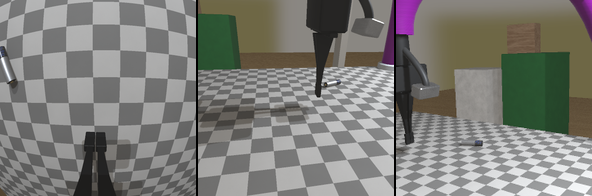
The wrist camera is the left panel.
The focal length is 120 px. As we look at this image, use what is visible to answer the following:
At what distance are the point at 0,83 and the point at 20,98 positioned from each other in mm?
42

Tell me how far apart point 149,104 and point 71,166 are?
0.488 feet

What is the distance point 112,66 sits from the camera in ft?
0.426

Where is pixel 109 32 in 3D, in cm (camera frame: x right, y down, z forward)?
(1.2, -7.0, 12.0)

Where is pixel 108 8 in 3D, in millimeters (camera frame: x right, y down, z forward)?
(11, -99, 112)

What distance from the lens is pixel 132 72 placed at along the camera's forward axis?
13.1cm

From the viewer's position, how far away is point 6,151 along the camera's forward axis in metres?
0.176

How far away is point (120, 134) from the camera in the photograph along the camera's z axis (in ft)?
0.500

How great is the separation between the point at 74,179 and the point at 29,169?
89 mm

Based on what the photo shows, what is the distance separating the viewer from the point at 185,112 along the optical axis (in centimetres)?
14.1

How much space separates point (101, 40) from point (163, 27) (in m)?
0.075

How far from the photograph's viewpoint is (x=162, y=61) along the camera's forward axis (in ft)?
0.411

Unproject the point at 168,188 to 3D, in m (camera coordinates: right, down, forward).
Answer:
(0.156, 0.204, 0.192)

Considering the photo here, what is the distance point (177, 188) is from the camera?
0.193m

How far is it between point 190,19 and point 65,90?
186 mm

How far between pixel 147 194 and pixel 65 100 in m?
0.256

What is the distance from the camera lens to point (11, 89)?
141mm

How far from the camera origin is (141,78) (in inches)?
5.20
